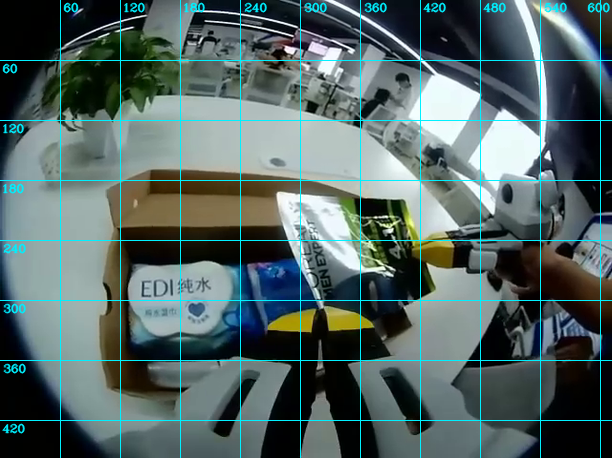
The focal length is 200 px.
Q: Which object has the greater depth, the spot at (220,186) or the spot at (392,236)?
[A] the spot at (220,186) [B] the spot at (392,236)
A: A
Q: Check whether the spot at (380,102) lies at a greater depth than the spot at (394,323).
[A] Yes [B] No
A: A
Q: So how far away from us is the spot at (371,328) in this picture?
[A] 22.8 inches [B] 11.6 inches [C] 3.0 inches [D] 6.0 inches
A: C
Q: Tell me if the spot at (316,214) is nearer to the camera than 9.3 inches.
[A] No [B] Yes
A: B
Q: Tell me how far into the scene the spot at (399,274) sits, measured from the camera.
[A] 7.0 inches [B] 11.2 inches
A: A
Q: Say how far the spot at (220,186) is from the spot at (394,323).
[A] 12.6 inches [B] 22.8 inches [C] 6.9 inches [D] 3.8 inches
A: A
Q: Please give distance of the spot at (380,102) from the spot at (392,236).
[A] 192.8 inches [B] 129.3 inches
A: B
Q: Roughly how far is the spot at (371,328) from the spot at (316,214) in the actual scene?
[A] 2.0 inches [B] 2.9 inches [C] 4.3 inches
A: C
